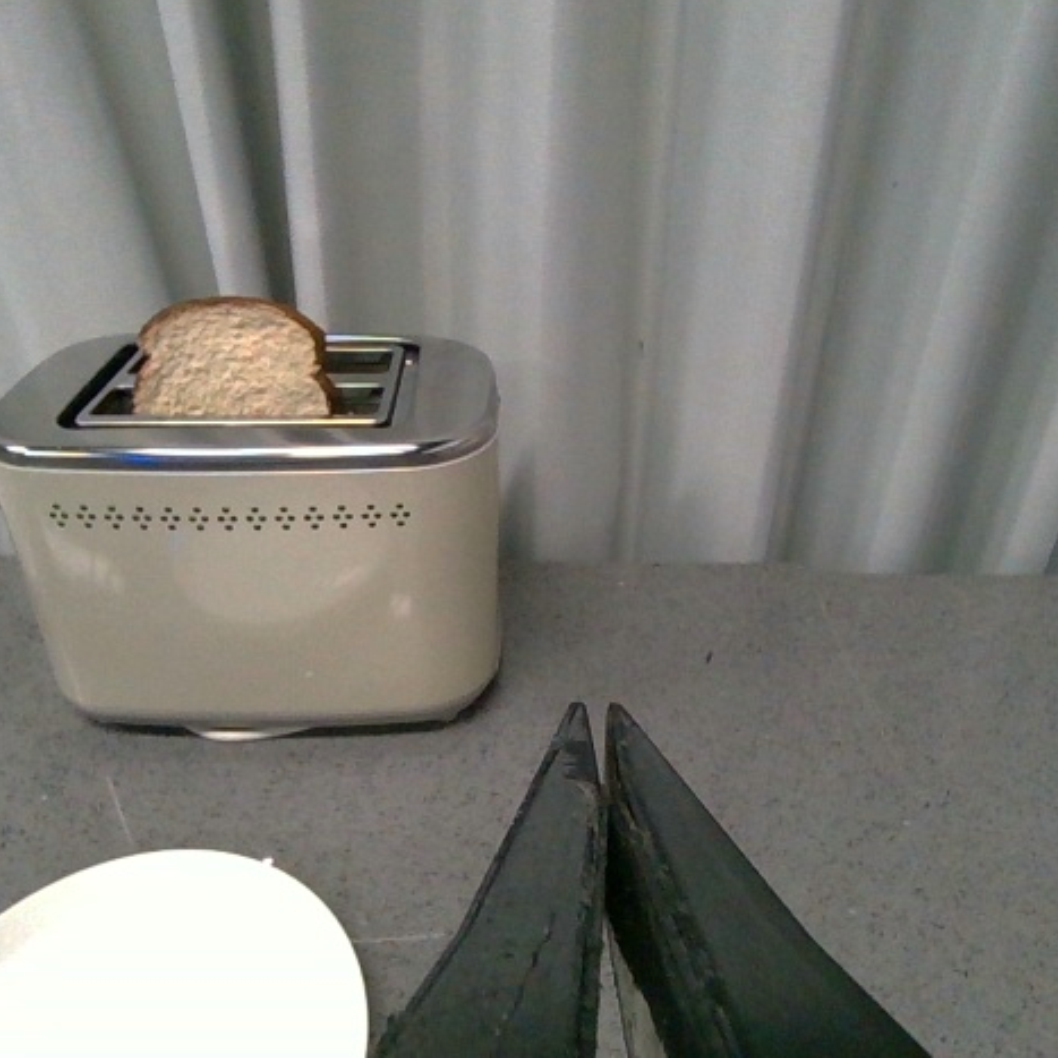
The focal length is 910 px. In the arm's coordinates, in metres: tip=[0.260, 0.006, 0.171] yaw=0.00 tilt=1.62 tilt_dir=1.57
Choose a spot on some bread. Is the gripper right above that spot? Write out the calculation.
Bread: pixel (227, 354)
Going straight down, the gripper lands: below the picture
Gap right in the picture ≈ -0.144 m
Gap up in the picture ≈ 0.354 m
Picture right, in the arm's axes = (cos(yaw), sin(yaw)) = (cos(0.00), sin(0.00)) = (1.000, 0.000)
Picture up, in the arm's axes = (-sin(yaw), cos(yaw)) = (0.000, 1.000)
Move = gap right × picture right + gap up × picture up = -0.144 × (1.000, 0.000) + 0.354 × (0.000, 1.000) = (-0.144, 0.354) m
Target = tip + move = (0.260, 0.006) + (-0.144, 0.354) = (0.116, 0.360) m
Distance to move = √((-0.144)² + 0.354²) = 0.382 m
Lined up (within 0.02 m)? 0.382 ≥ 0.02, so no
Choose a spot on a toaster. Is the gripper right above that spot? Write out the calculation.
Toaster: pixel (236, 576)
Going straight down, the gripper lands: below the picture
Gap right in the picture ≈ -0.139 m
Gap up in the picture ≈ 0.298 m
Picture right, in the arm's axes = (cos(yaw), sin(yaw)) = (cos(0.00), sin(0.00)) = (1.000, 0.000)
Picture up, in the arm's axes = (-sin(yaw), cos(yaw)) = (0.000, 1.000)
Move = gap right × picture right + gap up × picture up = -0.139 × (1.000, 0.000) + 0.298 × (0.000, 1.000) = (-0.139, 0.298) m
Target = tip + move = (0.260, 0.006) + (-0.139, 0.298) = (0.121, 0.304) m
Distance to move = √((-0.139)² + 0.298²) = 0.329 m
Lined up (within 0.02 m)? 0.329 ≥ 0.02, so no
